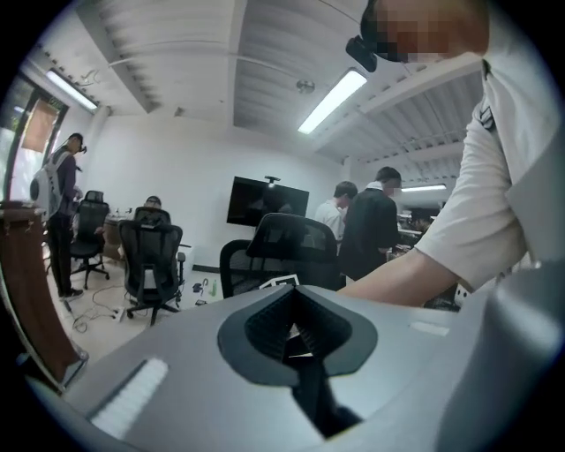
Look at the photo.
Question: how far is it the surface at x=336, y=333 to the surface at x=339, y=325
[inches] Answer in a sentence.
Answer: From the surface at x=336, y=333 to the surface at x=339, y=325 it is 0.3 inches.

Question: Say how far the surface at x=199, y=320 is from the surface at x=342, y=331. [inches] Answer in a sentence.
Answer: Taking depth into account, the surface at x=199, y=320 and the surface at x=342, y=331 are 3.0 inches apart.

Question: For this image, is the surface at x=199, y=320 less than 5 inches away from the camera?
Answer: yes

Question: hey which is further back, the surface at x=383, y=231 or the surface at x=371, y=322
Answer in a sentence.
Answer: Measured from the camera, the farther of the surface at x=383, y=231 and the surface at x=371, y=322 is the surface at x=383, y=231.

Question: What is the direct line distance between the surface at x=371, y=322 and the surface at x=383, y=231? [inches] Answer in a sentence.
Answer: The 3D distance between the surface at x=371, y=322 and the surface at x=383, y=231 comes to 39.4 inches.

